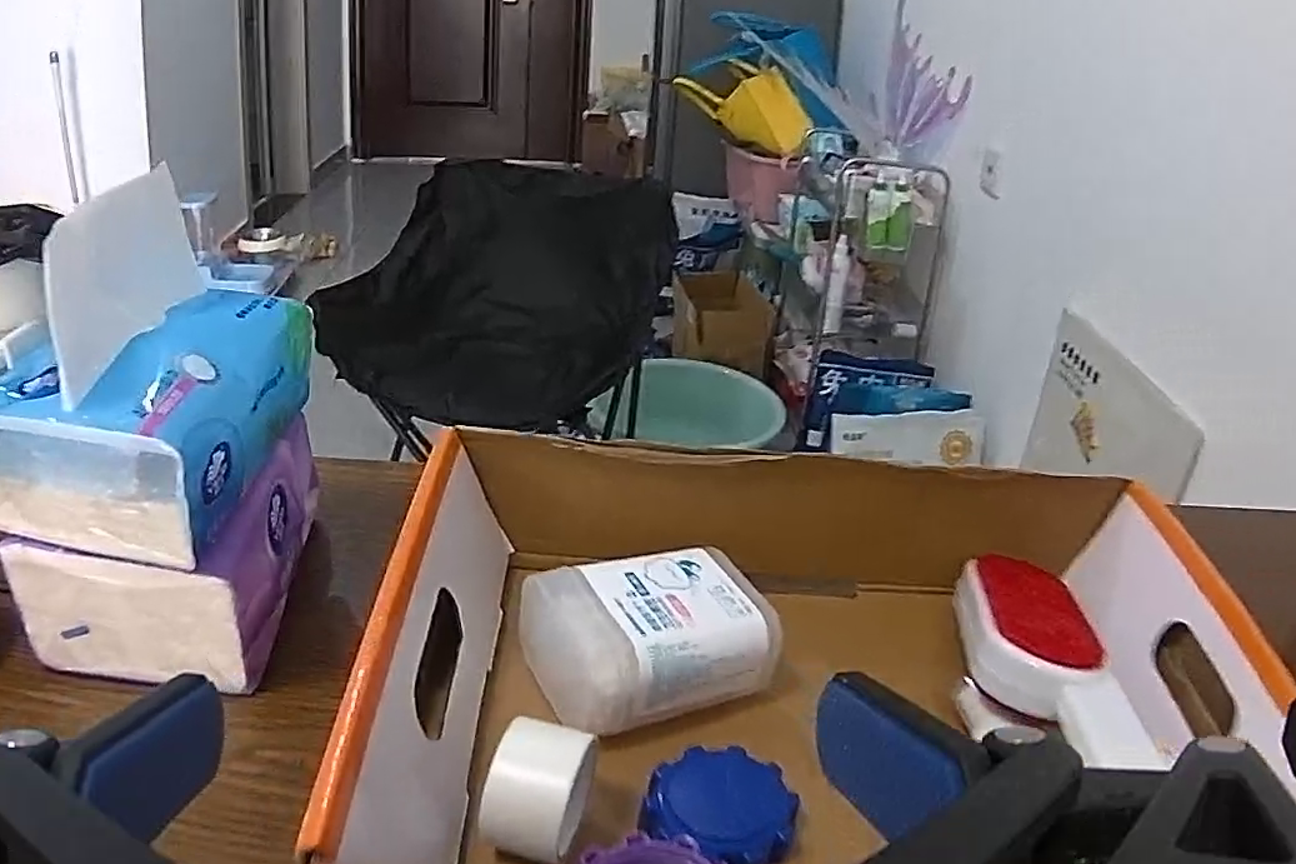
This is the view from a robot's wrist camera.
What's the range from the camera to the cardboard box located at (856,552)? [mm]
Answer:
418
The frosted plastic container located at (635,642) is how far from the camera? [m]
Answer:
0.327
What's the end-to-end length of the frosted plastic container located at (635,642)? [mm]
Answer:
94
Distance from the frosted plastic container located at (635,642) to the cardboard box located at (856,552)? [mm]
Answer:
149
